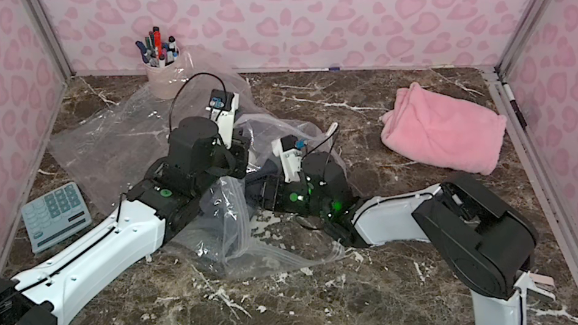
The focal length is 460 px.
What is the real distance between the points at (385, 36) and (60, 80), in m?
0.89
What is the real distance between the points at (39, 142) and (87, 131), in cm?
15.0
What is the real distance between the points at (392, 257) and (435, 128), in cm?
32.7
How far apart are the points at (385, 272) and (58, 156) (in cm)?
75.8
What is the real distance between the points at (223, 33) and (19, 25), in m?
0.48
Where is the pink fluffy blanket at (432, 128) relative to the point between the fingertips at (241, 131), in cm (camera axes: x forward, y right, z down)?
22.2, 43.4, 0.5
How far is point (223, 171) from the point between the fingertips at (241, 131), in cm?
16.7
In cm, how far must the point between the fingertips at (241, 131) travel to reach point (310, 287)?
32.7
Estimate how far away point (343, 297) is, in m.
0.86
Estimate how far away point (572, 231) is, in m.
0.99
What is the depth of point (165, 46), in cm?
110.6
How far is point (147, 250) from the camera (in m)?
0.57
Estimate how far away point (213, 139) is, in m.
0.64
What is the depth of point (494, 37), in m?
1.20
